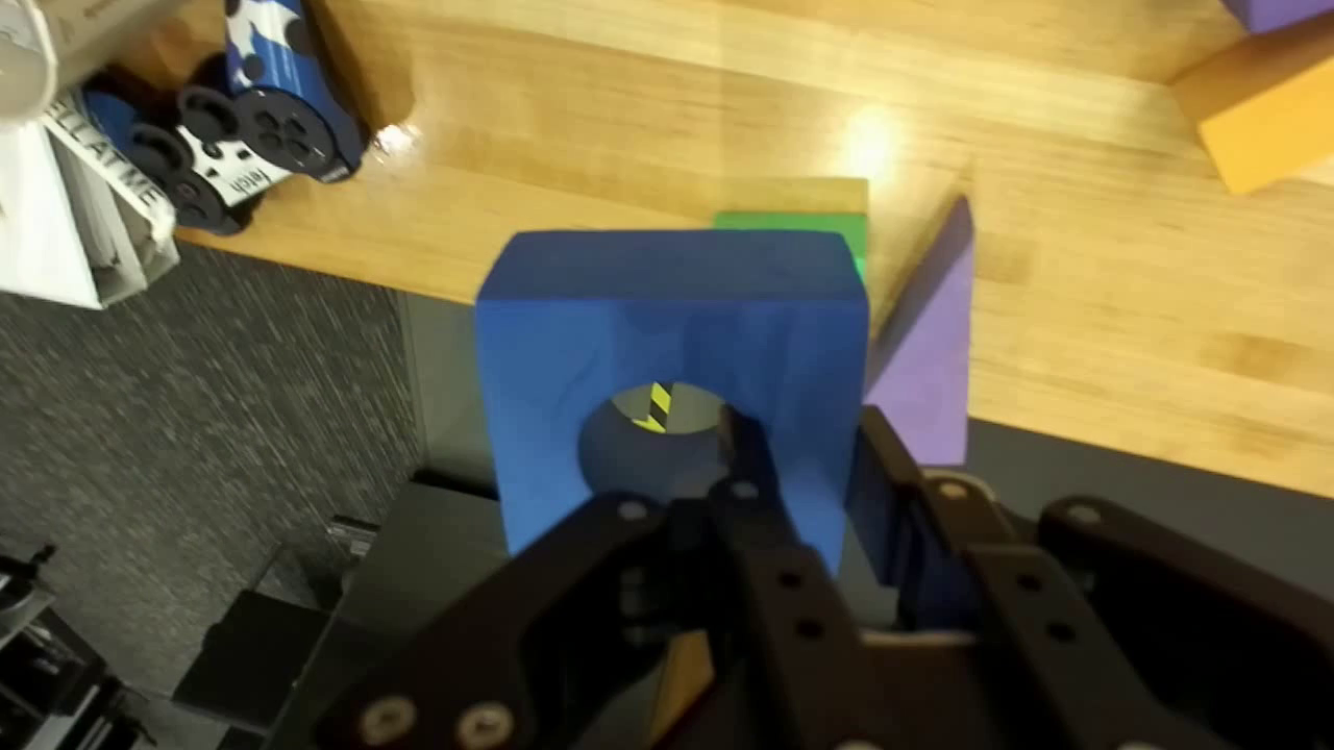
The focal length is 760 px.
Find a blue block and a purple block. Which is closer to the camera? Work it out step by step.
Blue block: at (724, 310), depth ~ 14.4 cm
Purple block: at (919, 350), depth ~ 36.0 cm
Depths: 14.4 < 36.0
Answer: blue block
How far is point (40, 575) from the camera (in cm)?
396.0
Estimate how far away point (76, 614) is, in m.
4.29
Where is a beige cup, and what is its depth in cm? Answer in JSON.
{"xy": [63, 34], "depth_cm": 25.2}
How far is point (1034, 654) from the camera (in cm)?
8.3
